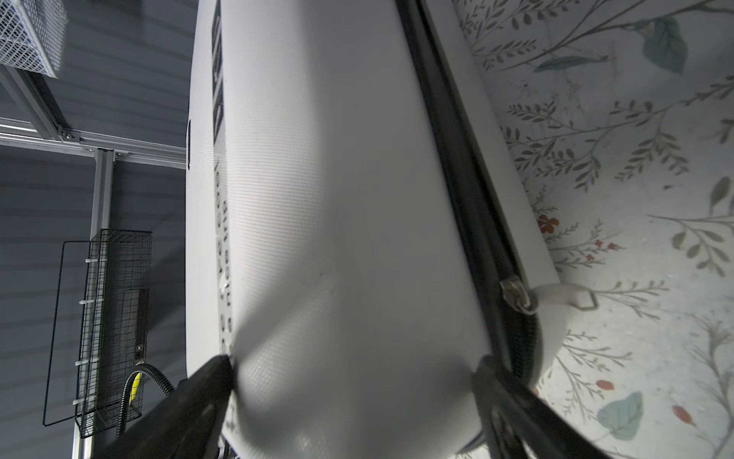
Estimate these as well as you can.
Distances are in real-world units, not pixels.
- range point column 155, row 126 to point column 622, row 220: 86cm
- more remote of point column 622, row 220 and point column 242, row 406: Point column 622, row 220
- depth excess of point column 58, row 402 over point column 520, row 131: 34cm
